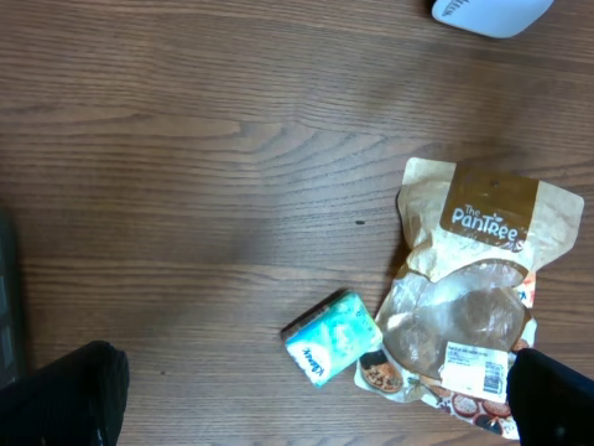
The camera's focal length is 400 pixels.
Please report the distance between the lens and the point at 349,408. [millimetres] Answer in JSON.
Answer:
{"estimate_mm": 377}
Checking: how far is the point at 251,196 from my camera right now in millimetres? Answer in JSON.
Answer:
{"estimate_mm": 354}
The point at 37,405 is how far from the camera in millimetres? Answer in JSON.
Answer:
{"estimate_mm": 71}
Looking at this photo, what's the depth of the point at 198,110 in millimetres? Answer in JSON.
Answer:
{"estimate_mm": 344}
